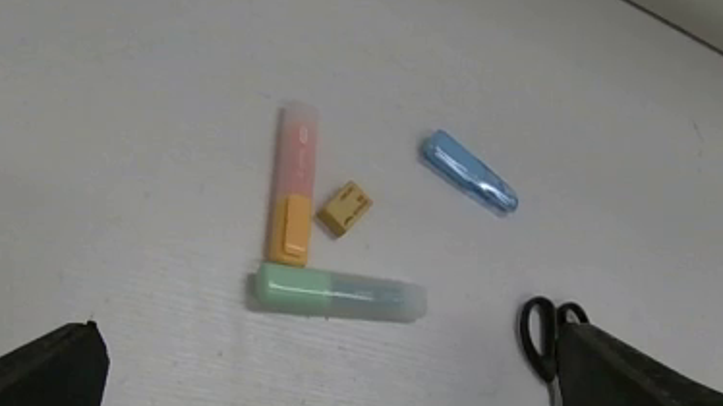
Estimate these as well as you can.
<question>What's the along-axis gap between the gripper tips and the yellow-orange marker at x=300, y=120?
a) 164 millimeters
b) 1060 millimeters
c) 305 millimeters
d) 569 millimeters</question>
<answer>c</answer>
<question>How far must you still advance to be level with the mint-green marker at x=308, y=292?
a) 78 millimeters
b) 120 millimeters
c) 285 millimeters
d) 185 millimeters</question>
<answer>d</answer>
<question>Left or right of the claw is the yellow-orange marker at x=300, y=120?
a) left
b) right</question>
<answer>a</answer>
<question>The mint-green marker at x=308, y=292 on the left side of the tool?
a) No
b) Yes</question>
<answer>b</answer>
